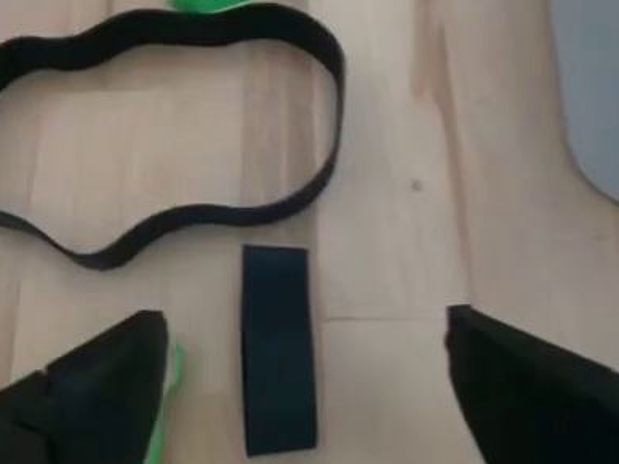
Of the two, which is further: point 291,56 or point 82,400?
point 291,56

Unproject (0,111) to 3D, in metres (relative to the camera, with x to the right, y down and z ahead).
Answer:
(-0.108, -0.042, 0.170)

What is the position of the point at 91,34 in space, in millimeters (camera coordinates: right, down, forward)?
(-77, -70, 176)

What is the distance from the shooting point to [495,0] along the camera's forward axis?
0.20 m

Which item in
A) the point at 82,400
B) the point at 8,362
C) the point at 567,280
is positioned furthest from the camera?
the point at 567,280

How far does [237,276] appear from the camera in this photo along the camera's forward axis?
0.16 meters

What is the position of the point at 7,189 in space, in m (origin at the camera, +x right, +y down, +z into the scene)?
(-0.101, -0.014, 0.163)

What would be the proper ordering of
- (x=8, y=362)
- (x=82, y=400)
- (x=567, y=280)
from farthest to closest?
1. (x=567, y=280)
2. (x=8, y=362)
3. (x=82, y=400)

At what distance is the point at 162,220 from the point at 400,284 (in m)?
0.08

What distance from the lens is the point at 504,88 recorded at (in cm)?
18.5

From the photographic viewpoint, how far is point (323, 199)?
0.556 feet

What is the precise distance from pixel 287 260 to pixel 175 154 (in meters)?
0.05

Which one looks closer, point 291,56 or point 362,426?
point 362,426

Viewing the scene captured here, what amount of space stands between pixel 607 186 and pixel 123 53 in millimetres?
169

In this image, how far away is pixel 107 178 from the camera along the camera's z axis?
16.6cm

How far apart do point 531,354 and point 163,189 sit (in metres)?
0.12

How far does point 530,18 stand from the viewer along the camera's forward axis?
19.4cm

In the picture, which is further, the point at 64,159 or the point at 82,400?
the point at 64,159

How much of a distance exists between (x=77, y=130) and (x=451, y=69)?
0.431 ft

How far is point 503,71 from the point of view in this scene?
18.7 cm

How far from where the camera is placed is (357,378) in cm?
15.5

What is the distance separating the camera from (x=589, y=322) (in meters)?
0.17
